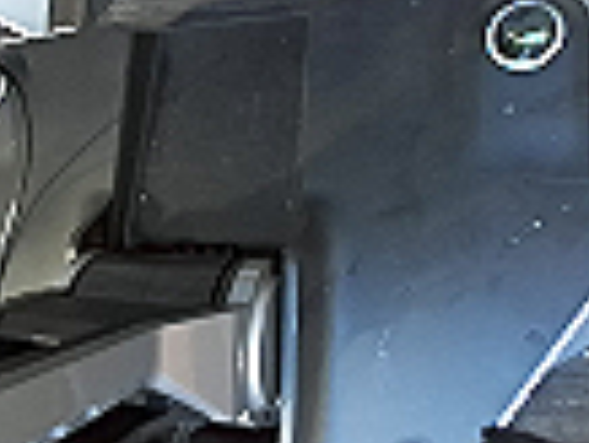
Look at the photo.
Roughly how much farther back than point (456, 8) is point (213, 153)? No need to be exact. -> 0.07 meters.
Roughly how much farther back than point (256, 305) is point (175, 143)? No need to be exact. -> 0.15 meters.
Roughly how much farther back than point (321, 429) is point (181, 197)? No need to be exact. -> 0.08 meters.
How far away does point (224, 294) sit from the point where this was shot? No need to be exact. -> 0.33 meters.
